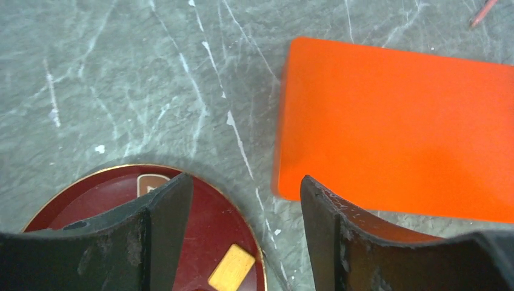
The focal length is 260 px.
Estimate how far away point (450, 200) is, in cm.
29.7
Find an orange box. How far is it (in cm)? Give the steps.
Position in the image: (397, 117)
Edge pixels: (391, 210), (409, 52)
Span in pixels = √((409 - 391)² + (210 - 52)²) = 159 px
Real span ≈ 19.7 cm
Depth = focal length × real span / span in pixels = 260 × 19.7 / 159 = 32.2 cm
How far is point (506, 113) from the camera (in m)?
0.321
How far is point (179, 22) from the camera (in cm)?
38.7
